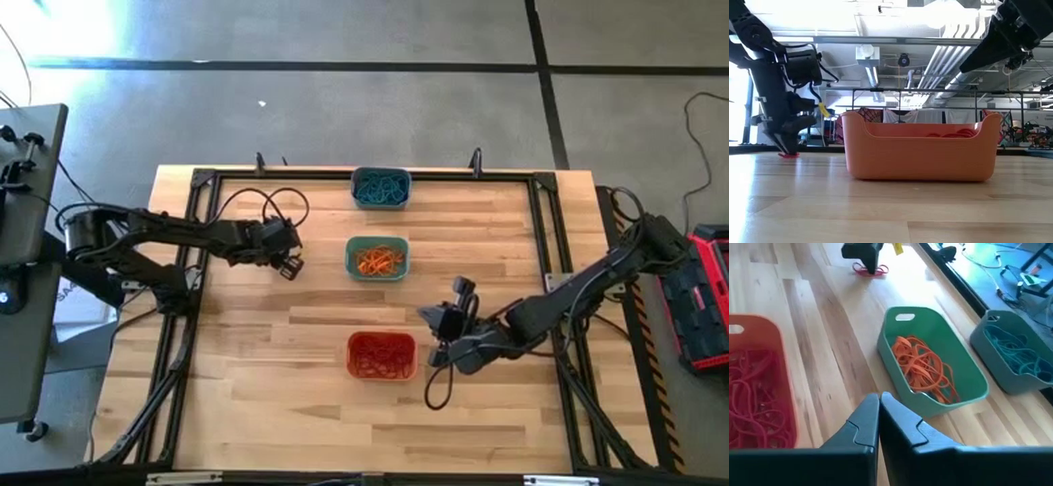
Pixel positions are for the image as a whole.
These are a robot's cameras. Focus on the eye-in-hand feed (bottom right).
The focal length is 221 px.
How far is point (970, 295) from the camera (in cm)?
50.2
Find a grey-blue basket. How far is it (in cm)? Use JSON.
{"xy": [991, 327], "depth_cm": 40.2}
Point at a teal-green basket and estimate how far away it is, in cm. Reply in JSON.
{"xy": [970, 387], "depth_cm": 29.0}
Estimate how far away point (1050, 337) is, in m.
2.391
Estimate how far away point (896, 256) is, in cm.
53.3
